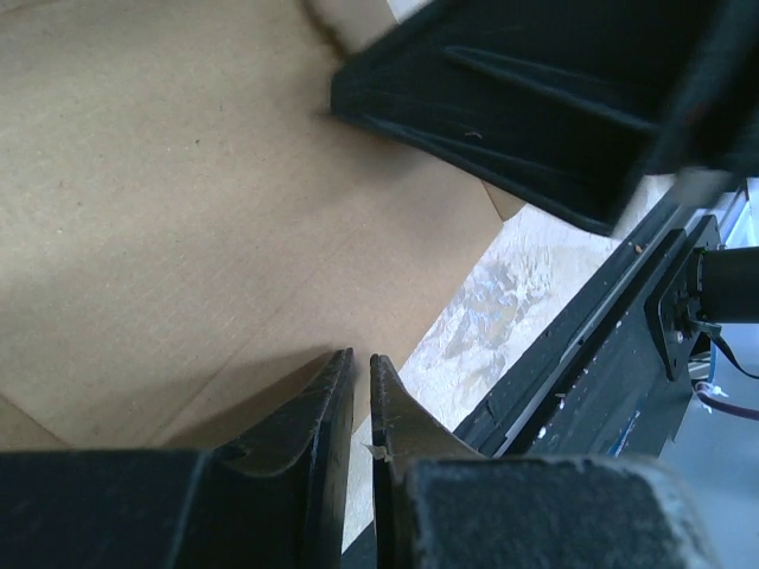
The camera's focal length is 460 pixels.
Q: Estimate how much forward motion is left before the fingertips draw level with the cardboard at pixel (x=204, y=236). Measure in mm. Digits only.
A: 12
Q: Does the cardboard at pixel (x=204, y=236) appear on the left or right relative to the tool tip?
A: left
